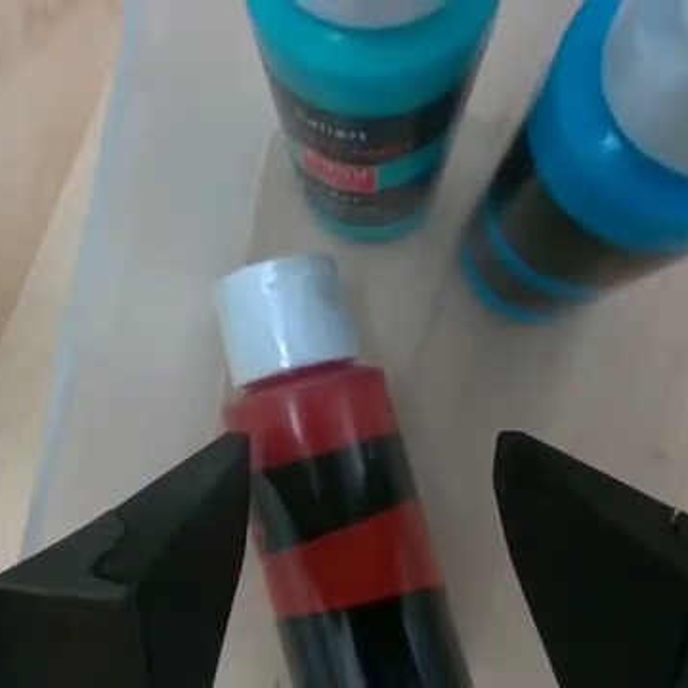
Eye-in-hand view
The camera sees the teal bottle located at (362, 96) at a depth of 0.078 meters.
The separation between the fingertips and the red paint bottle located at (320, 501) measures 0.014 meters.
I need to move sideways to line up with the blue bottle located at (667, 153), and the move is 0.025 meters to the right.
The z-distance from the camera to the blue bottle located at (667, 153) is 0.063 meters.
For the jaws to point directly at the teal bottle located at (362, 96), the camera frame direction is up.
